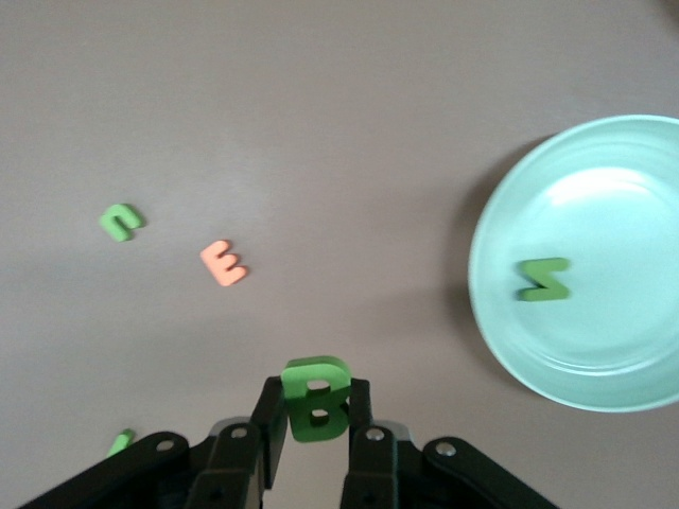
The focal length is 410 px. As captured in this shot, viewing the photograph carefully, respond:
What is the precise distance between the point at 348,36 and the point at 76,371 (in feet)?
1.093

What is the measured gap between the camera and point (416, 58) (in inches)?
11.12

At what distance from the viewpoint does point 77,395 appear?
334 millimetres

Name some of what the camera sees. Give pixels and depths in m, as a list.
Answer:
- orange letter (222, 264): 0.303 m
- mint green plate (499, 318): 0.291 m

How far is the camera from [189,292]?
1.036 ft

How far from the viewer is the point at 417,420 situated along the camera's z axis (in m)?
0.321

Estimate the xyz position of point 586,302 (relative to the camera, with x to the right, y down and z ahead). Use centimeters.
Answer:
(17.7, 3.2, 29.6)

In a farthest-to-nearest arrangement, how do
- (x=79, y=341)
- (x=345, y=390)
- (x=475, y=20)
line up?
(x=79, y=341) → (x=475, y=20) → (x=345, y=390)

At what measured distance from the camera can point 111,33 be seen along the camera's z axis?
0.291 metres

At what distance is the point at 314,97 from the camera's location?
29.0 centimetres

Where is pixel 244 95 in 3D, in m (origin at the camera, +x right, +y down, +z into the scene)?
(-0.070, -0.116, 0.292)

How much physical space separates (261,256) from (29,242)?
7.23 inches

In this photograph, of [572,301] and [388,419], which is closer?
[572,301]

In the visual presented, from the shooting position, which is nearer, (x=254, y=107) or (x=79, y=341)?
(x=254, y=107)

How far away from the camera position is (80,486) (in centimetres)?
9.3

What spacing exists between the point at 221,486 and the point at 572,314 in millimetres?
286

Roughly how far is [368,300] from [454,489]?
21.0 centimetres

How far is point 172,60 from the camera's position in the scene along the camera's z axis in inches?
11.49
